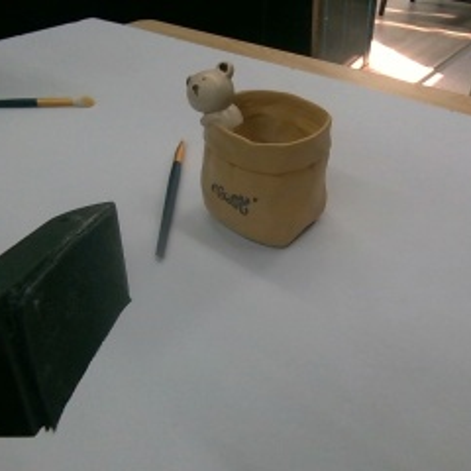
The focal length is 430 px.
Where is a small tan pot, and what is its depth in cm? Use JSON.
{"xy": [265, 157], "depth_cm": 23.6}
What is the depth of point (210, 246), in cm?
28.2
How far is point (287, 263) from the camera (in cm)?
27.0
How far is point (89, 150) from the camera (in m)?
0.374
